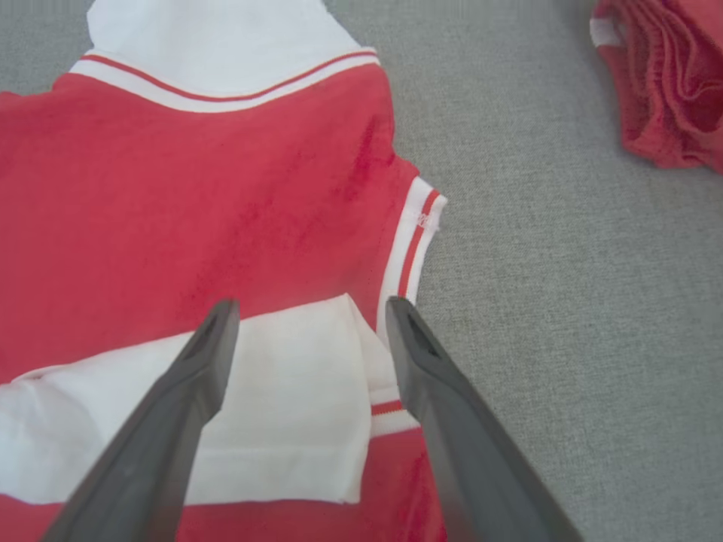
Q1. Find the depth of the spot at pixel (650,330). No need to be exact. Tell me briefly.
A1. Close to 164 millimeters.

Q2. What's the distance from my viewpoint to the spot at pixel (318,151)? No need to be exact. Tell me briefly.
A2. 171 millimeters.

Q3. What depth does the camera see the spot at pixel (293,253) at? No need to be exact. Tell me briefly.
A3. Roughly 158 millimeters.

Q4. Given 100 millimeters, is the spot at pixel (92,320) nearer the camera than that? Return a boolean.
A4. false

